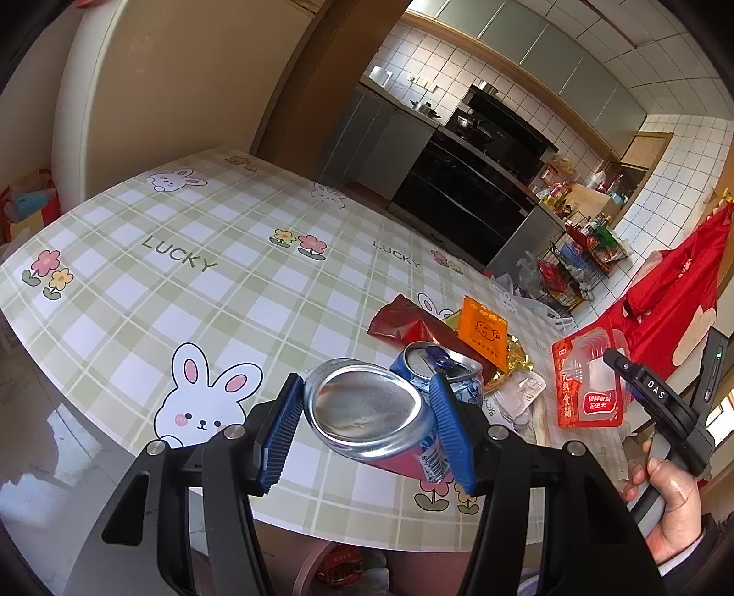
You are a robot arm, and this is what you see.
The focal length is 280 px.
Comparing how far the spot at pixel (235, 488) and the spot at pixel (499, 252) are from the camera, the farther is the spot at pixel (499, 252).
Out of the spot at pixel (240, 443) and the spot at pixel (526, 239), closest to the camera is the spot at pixel (240, 443).
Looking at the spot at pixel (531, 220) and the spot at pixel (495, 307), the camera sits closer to the spot at pixel (495, 307).
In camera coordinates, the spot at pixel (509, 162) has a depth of 1.94 m.
